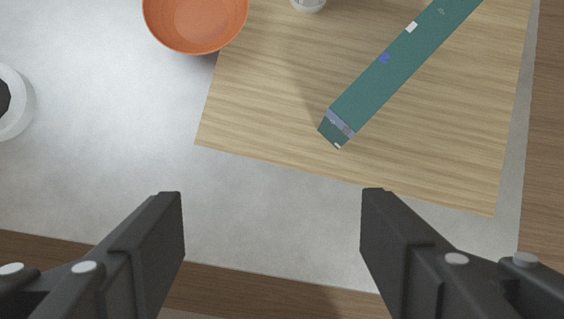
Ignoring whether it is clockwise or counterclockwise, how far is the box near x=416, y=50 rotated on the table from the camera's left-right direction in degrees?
approximately 46°
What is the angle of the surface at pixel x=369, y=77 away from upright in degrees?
approximately 90°
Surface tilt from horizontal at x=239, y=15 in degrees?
approximately 48°
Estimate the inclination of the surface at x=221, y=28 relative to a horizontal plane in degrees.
approximately 2°
